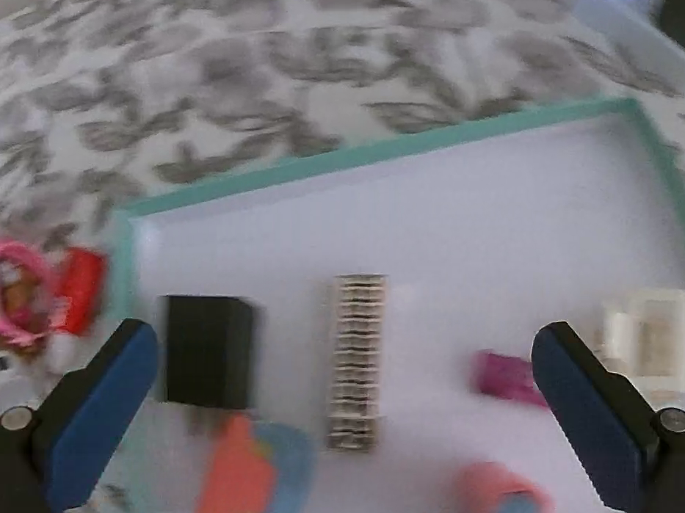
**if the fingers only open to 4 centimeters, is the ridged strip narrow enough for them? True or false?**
true

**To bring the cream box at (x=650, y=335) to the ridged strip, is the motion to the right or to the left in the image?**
left

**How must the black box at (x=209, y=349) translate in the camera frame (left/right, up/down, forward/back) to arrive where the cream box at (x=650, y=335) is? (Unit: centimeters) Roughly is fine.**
right: 19 / up: 1 / back: 2

